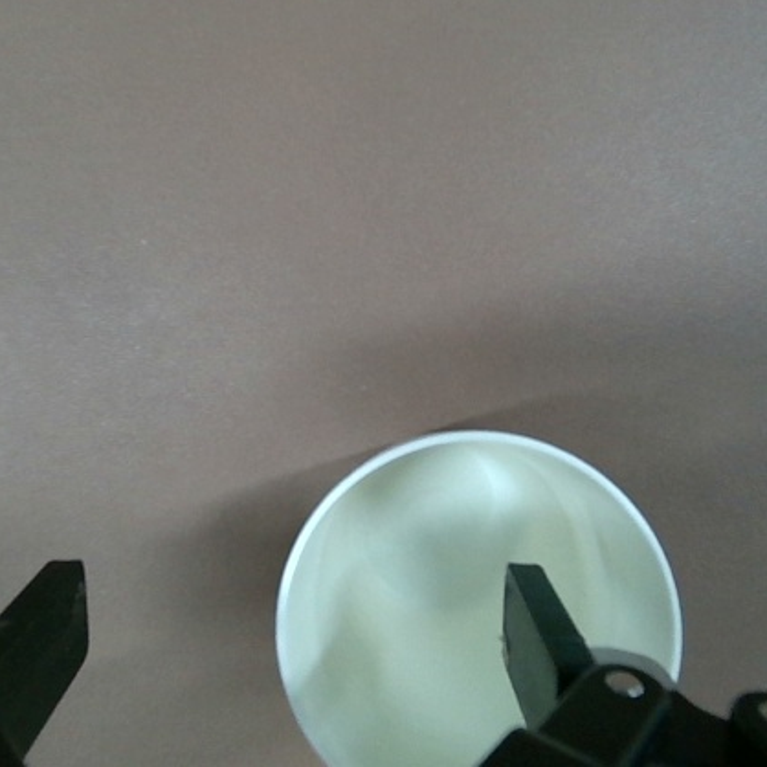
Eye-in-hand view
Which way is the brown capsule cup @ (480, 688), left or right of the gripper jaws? I don't see the brown capsule cup anywhere in the frame.
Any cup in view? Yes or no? Yes.
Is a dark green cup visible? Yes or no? No.
